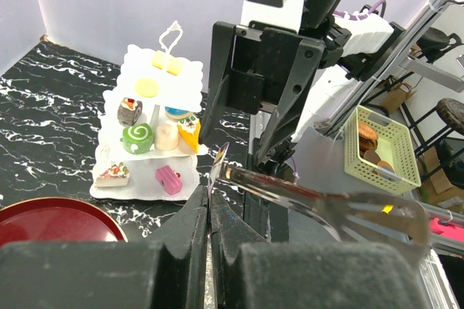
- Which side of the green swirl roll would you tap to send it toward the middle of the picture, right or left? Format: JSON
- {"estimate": "left"}
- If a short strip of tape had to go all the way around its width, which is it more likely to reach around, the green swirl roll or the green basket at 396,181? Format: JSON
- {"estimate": "the green swirl roll"}
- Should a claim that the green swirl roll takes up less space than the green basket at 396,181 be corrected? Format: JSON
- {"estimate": "no"}
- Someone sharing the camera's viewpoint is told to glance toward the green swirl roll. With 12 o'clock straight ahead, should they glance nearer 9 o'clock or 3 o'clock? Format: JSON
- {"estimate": "9 o'clock"}
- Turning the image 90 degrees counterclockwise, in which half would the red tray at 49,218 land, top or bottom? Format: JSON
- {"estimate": "bottom"}
